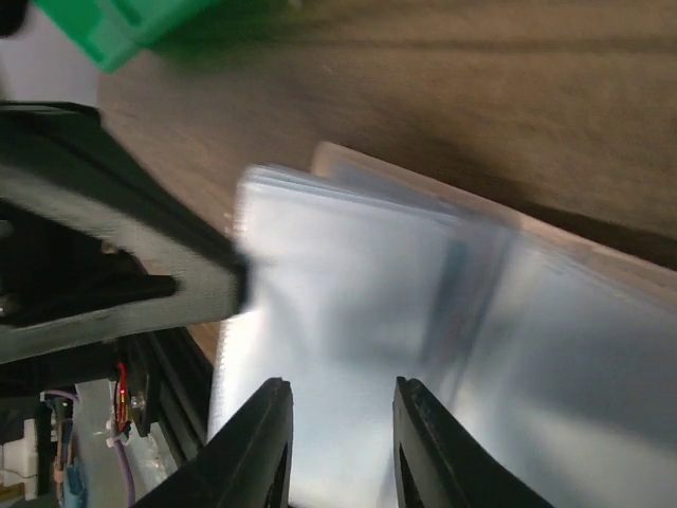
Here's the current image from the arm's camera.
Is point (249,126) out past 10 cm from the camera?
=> Yep.
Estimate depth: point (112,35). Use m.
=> 0.267 m.
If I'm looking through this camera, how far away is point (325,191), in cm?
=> 10.9 cm.
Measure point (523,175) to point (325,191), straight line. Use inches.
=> 1.9 in.
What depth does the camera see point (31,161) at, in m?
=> 0.095 m.
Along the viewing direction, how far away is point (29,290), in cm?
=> 11.7 cm.
